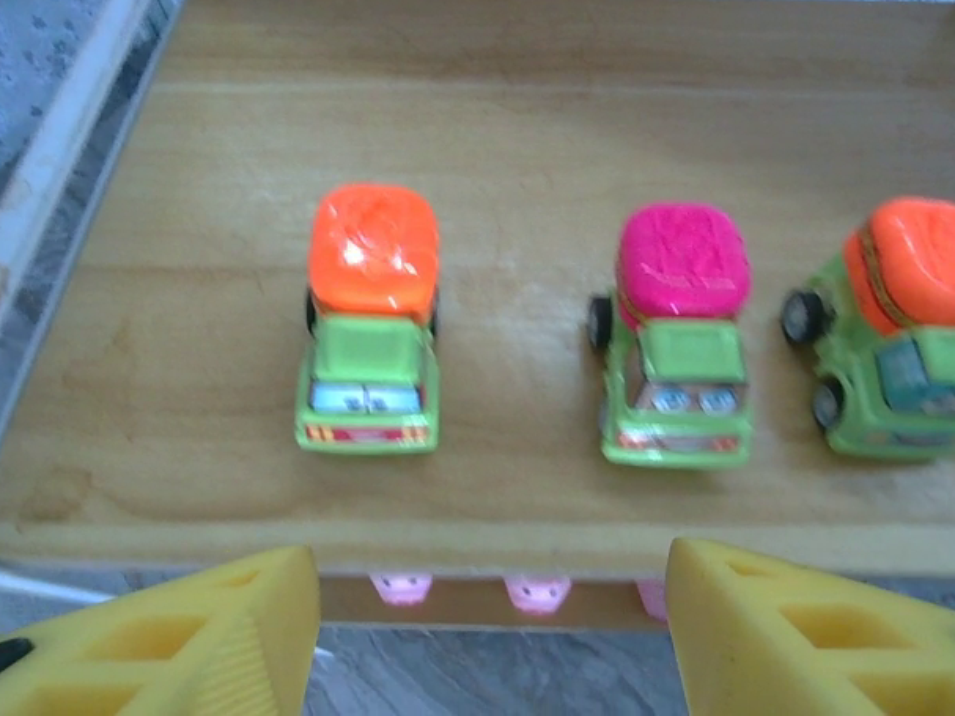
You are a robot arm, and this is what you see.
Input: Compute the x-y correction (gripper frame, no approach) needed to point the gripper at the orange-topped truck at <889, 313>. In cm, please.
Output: Right: 8.1 cm, up: 2.4 cm.
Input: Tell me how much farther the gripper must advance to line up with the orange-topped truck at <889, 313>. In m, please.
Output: 0.043 m.
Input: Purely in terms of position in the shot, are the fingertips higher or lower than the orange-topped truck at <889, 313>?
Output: Lower.
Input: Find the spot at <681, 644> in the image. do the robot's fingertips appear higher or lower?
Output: Higher.
